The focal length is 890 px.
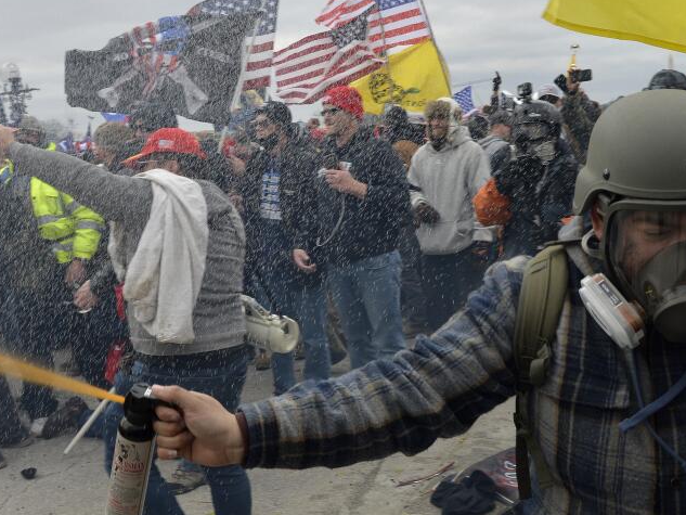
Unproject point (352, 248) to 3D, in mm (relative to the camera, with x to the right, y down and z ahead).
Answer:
(71, -63, 6457)

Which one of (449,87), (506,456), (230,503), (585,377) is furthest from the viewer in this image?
(449,87)

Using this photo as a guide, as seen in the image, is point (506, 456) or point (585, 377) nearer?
point (585, 377)

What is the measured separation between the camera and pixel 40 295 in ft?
22.2

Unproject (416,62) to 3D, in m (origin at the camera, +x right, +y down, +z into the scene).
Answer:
(0.83, -2.19, 10.00)

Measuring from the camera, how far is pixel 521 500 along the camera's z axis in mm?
1880

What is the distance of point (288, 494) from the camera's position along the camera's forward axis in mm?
5190

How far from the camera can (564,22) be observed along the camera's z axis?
3610 millimetres

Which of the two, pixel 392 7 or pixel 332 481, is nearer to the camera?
pixel 332 481

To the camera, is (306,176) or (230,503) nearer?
(230,503)

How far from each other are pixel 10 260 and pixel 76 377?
1.49 metres

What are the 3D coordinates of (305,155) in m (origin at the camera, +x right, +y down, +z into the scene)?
(-0.29, -0.79, 6.89)

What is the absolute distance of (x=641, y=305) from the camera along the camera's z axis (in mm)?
1611

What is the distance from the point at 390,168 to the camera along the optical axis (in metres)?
6.53

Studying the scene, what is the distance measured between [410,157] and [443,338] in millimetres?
7305

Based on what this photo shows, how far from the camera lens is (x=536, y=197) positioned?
629 centimetres

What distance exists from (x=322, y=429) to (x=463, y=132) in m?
5.59

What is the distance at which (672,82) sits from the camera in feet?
16.7

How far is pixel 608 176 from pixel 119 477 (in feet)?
3.85

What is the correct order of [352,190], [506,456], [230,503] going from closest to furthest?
[230,503], [506,456], [352,190]

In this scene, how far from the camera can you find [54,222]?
6.84 meters

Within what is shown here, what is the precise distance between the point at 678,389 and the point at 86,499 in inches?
176

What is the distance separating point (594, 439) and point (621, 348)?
18 cm
